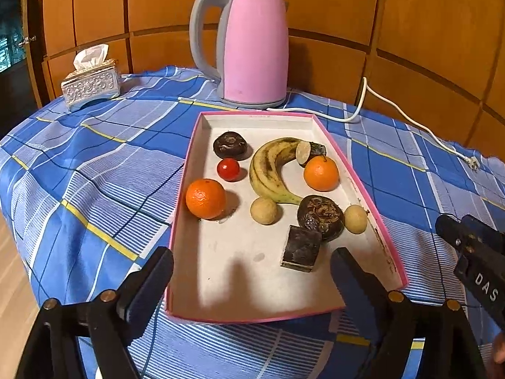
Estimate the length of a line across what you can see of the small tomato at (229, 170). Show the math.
Actual size ≈ 2.7 cm
Edge pixels: (219, 162), (238, 177)
Size in the image = √((238 − 219)² + (177 − 162)²) = 24 px
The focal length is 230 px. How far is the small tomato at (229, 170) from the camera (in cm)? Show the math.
Depth = focal length × actual size ÷ size in the image = 230 × 2.7 ÷ 24 = 25.9 cm
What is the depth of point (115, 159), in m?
0.28
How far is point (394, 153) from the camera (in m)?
0.35
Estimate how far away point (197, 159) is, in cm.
27.6
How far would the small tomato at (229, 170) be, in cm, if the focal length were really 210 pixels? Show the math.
Depth = focal length × actual size ÷ size in the image = 210 × 2.7 ÷ 24 = 23.6 cm
